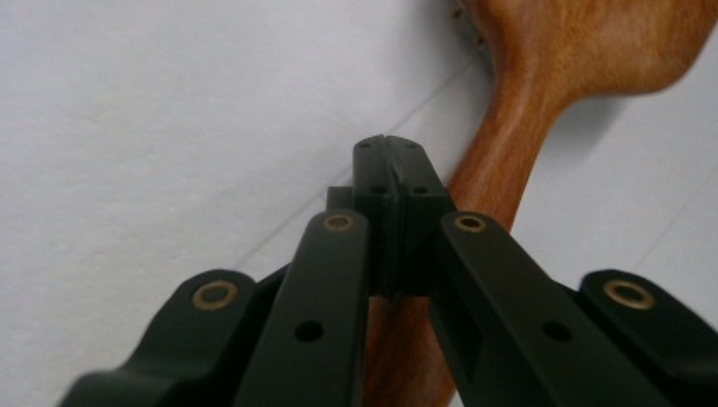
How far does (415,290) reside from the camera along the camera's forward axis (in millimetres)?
84

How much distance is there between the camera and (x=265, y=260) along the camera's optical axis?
0.343ft

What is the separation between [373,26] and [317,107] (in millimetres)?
34

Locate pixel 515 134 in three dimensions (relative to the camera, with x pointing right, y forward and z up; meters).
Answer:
(0.041, 0.095, 0.018)

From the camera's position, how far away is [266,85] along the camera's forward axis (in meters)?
0.110

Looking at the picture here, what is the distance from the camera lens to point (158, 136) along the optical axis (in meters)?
0.103

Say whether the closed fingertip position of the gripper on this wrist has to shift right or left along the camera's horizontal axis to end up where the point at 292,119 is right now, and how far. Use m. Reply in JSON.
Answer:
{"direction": "left", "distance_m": 0.025}

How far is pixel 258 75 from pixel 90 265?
6.9 cm

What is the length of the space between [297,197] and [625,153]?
118 mm

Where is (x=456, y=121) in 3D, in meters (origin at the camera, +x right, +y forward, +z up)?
(0.032, 0.121, 0.027)

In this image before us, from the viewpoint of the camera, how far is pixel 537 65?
0.313 ft

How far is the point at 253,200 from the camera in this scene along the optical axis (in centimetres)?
10.6

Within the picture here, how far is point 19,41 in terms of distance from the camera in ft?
0.323

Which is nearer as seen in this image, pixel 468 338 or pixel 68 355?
pixel 468 338

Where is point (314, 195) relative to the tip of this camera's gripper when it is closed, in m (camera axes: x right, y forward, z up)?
(-0.018, 0.002, -0.002)

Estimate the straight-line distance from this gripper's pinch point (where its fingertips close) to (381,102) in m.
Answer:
0.029

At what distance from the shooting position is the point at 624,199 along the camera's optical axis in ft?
0.426

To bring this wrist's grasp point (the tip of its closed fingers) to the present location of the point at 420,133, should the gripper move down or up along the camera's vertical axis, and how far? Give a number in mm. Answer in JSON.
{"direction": "up", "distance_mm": 18}

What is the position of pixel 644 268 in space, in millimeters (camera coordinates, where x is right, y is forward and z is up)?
(101, 129, -23)

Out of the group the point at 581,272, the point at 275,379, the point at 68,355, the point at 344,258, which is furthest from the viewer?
the point at 581,272

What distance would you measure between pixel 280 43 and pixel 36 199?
7.9 cm

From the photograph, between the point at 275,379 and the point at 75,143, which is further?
the point at 75,143

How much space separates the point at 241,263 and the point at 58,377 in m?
0.052

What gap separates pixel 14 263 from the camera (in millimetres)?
93

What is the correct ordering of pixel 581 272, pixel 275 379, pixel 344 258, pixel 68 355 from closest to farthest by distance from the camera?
pixel 275 379 → pixel 344 258 → pixel 68 355 → pixel 581 272

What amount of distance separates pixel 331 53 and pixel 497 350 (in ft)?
0.315

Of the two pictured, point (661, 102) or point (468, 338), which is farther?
point (661, 102)
